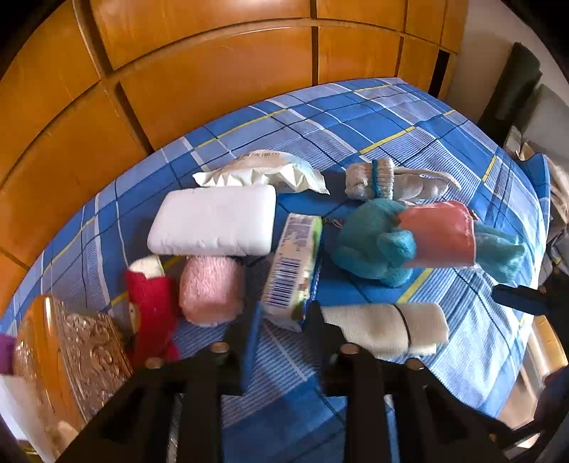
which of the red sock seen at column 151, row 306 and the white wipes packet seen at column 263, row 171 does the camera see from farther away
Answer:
It's the white wipes packet.
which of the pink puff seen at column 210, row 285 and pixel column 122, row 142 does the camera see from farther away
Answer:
It's pixel column 122, row 142.
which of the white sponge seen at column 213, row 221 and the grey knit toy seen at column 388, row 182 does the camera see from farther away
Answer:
It's the grey knit toy.
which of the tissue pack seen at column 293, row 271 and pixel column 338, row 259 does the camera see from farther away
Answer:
It's pixel column 338, row 259.
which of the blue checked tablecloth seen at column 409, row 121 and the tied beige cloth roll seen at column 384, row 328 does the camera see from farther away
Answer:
It's the blue checked tablecloth.
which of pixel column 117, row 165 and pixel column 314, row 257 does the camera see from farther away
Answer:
It's pixel column 117, row 165.
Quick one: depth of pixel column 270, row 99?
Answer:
Estimated at 35.0 cm.
